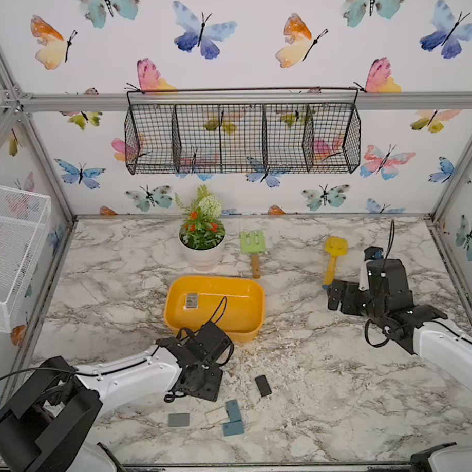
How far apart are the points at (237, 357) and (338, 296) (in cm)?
29.2
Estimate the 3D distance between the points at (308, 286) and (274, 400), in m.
0.330
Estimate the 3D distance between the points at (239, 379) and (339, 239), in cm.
53.6
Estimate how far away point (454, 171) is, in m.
1.135
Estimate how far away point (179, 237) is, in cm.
104.3
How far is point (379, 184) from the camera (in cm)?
117.3
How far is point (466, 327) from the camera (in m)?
0.991
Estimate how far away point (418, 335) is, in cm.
60.4
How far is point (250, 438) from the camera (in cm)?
82.3
